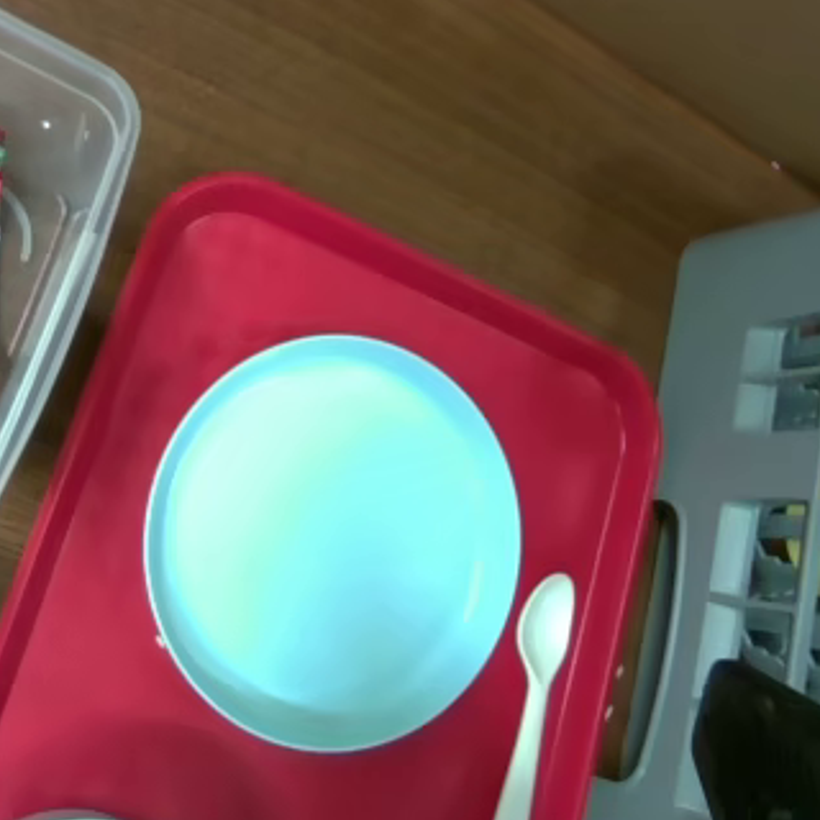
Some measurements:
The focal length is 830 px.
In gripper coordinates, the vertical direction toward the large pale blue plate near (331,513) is down.
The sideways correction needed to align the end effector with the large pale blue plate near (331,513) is 1.5 cm to the right.
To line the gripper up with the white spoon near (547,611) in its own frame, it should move 12.6 cm to the right and 20.7 cm down.
